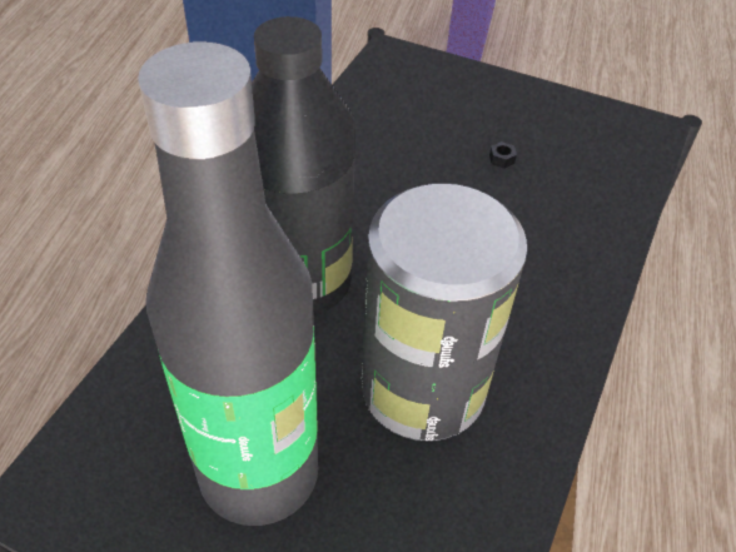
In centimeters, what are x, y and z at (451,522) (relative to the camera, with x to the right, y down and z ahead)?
(3.9, 11.7, 36.9)

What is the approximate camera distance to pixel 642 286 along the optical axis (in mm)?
2225

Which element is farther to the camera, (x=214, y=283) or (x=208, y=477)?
(x=208, y=477)

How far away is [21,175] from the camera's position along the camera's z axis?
2.438m

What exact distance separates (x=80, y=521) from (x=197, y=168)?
226 millimetres

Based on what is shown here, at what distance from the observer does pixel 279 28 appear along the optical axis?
34.5 cm

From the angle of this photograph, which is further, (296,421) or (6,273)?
(6,273)

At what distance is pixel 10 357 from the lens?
1.991 metres

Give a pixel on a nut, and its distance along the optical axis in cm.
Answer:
[502, 154], 54.3 cm

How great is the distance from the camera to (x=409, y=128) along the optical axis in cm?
55.9

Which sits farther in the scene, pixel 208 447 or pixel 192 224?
pixel 208 447

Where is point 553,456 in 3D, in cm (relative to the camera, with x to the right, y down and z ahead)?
(9.3, 9.1, 39.4)

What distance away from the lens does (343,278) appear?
442mm

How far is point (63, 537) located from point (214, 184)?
0.737ft

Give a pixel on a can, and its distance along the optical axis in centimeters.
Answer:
[437, 307], 31.0 centimeters

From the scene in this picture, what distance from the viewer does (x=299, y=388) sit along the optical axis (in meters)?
0.297

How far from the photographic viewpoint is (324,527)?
1.198ft

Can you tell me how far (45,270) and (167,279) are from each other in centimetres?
211.4

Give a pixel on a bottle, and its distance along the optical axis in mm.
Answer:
(228, 293), 247 mm

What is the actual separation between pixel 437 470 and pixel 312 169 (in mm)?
160
